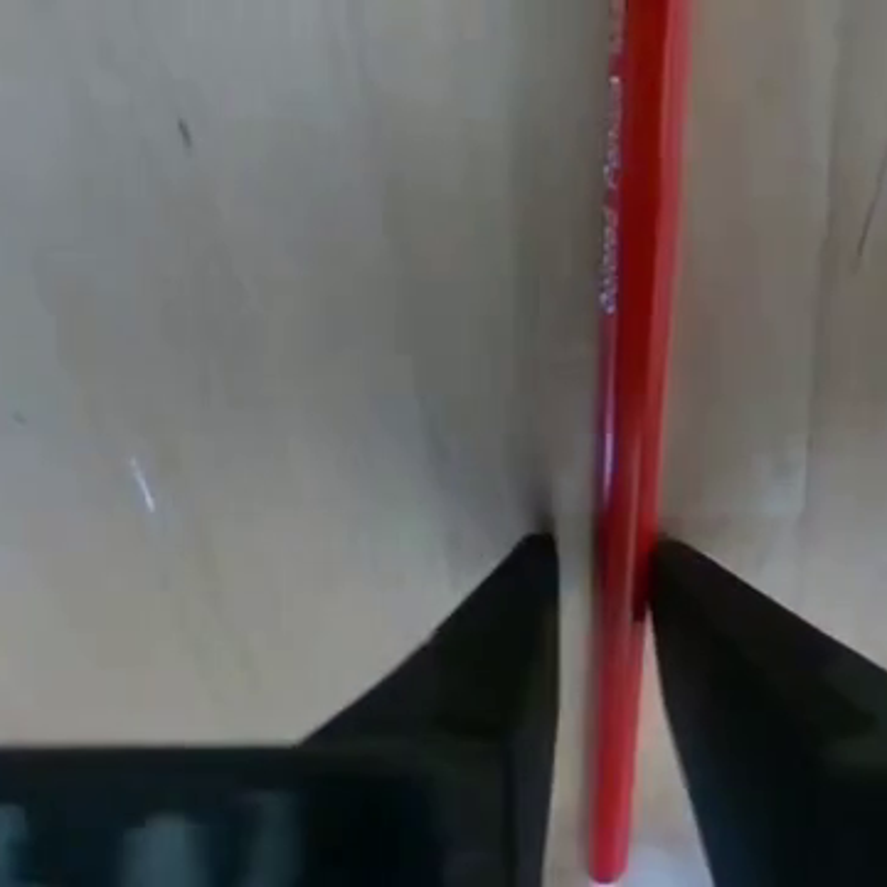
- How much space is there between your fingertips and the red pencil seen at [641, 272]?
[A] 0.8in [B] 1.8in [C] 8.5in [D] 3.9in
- [B] 1.8in
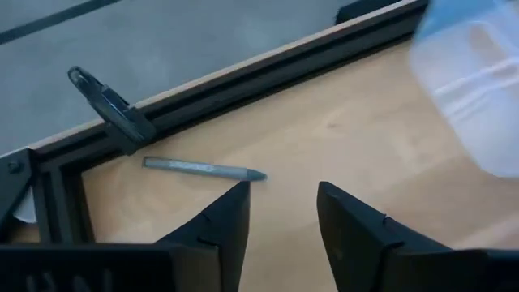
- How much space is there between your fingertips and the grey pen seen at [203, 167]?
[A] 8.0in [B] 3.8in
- [B] 3.8in
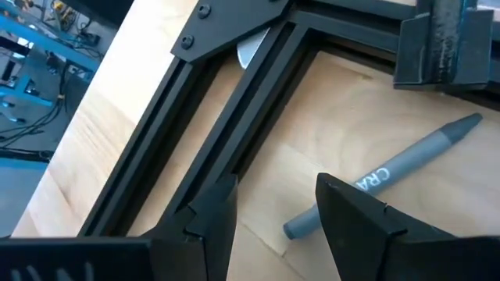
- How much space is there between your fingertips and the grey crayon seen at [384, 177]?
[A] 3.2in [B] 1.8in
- [B] 1.8in
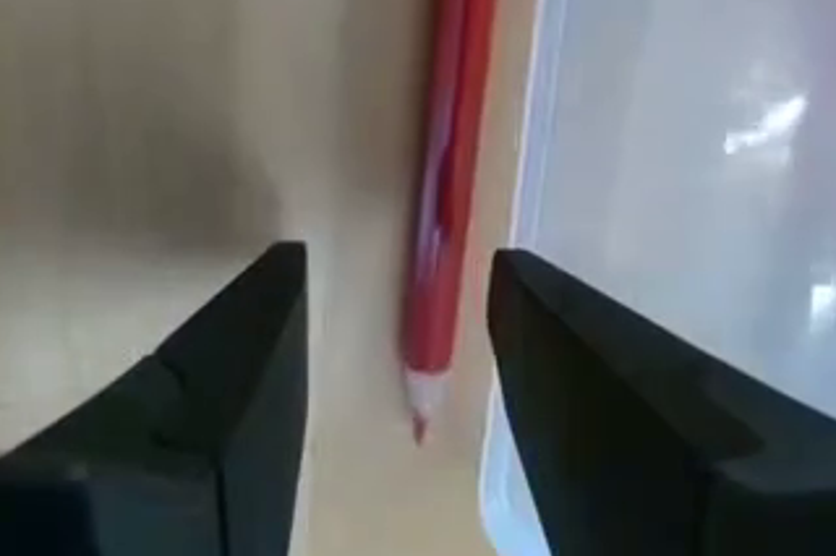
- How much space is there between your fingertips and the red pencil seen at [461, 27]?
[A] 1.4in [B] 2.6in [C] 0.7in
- [A] 1.4in
